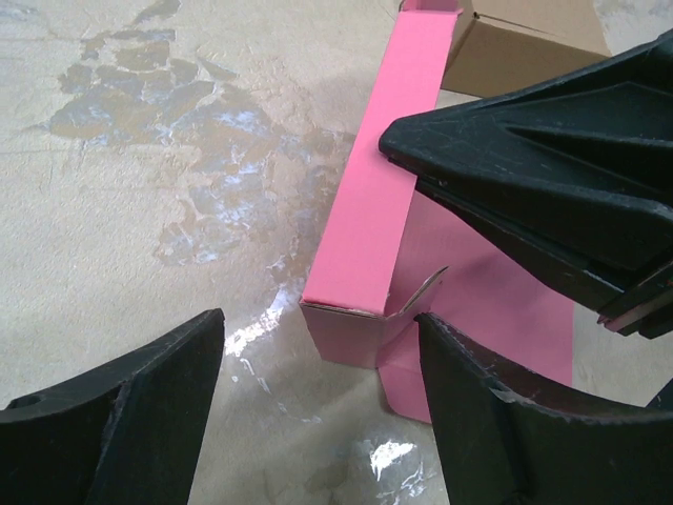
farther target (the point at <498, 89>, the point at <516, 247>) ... point at <498, 89>
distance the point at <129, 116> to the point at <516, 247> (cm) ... 19.2
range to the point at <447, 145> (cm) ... 12.0
